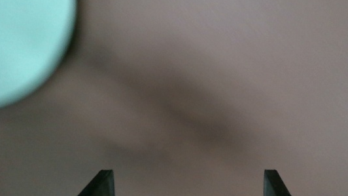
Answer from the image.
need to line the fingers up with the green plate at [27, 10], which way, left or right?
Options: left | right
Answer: left
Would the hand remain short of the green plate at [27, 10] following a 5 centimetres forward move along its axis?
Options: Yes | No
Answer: Yes
